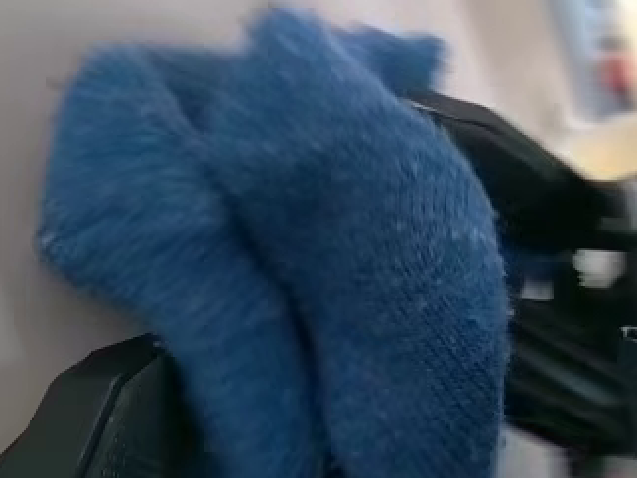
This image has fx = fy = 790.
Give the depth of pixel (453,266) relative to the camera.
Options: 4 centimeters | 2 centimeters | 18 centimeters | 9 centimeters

9 centimeters

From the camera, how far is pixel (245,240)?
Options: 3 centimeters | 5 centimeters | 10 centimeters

10 centimeters

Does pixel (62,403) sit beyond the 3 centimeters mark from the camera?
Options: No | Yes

Yes

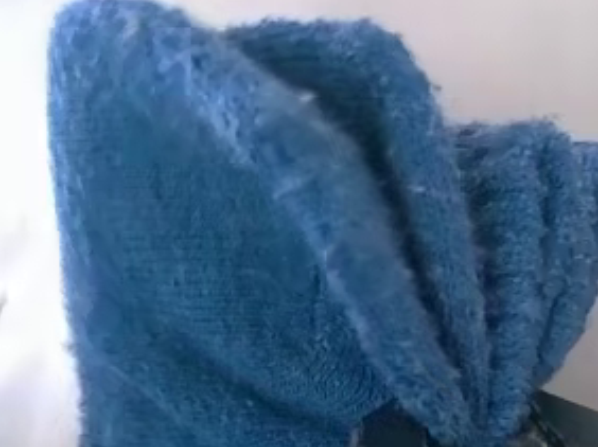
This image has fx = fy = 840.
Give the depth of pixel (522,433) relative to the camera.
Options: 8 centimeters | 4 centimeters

8 centimeters

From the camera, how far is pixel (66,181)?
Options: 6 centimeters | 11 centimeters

11 centimeters

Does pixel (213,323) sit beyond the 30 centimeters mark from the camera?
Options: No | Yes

No

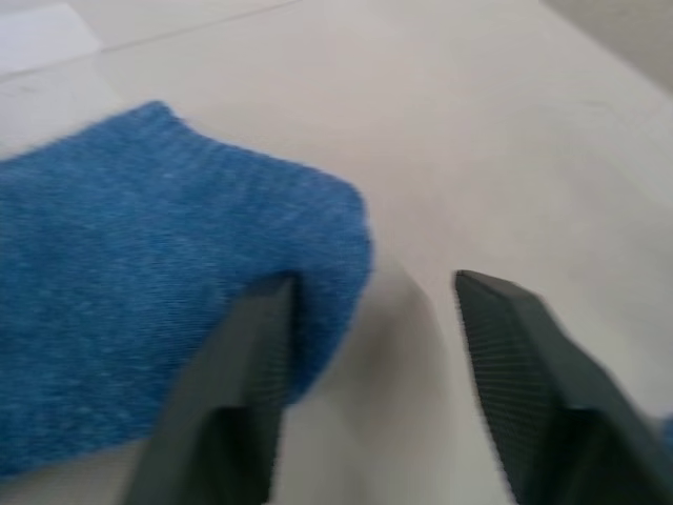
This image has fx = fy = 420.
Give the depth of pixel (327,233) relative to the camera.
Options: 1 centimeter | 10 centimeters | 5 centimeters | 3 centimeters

10 centimeters

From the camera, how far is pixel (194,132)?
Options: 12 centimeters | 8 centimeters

12 centimeters

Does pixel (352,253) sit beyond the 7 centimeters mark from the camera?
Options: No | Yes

Yes

